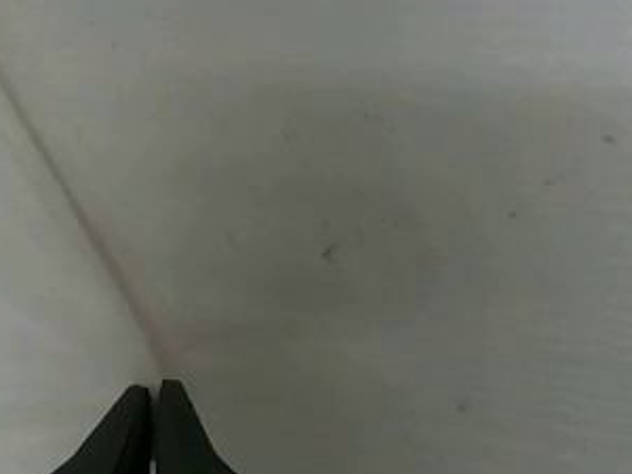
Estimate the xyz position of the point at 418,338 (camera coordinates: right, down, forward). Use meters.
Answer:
(0.017, 0.017, 0.142)

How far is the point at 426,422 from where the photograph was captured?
0.475 ft

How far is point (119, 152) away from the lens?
5.88 inches

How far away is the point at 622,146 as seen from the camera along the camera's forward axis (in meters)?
0.128

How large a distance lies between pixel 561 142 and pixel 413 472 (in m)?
0.061

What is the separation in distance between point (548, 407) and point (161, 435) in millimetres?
64

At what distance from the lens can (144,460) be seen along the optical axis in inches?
4.44

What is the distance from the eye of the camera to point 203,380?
0.507 ft

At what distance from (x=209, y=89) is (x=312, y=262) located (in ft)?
0.113

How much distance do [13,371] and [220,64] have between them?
7.7cm

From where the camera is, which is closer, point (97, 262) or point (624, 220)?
point (624, 220)

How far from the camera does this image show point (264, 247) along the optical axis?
0.146m

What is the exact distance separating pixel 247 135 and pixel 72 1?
1.58 inches

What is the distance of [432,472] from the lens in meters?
0.146

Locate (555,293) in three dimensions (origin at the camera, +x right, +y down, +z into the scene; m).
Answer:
(0.036, 0.009, 0.135)

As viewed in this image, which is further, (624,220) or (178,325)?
(178,325)

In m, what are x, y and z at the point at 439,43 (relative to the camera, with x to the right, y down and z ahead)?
(0.018, -0.029, 0.131)

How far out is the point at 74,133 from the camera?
151 mm

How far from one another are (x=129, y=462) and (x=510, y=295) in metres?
0.066

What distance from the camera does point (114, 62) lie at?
14.6cm
